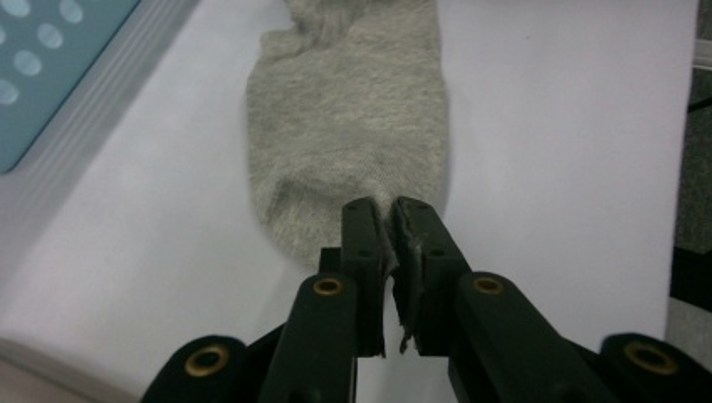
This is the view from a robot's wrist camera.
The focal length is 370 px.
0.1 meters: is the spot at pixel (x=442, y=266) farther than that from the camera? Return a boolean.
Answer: false
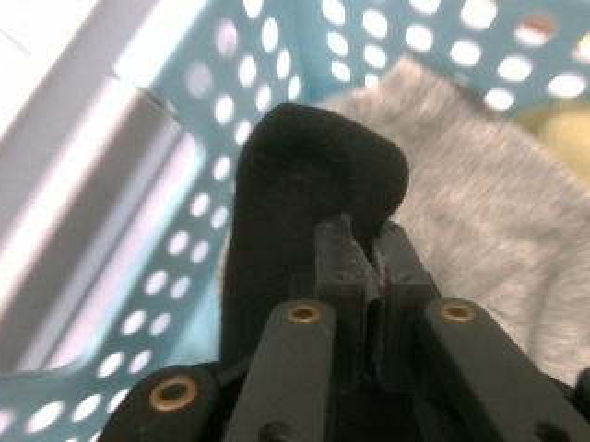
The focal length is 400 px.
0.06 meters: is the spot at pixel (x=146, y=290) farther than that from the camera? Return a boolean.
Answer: true
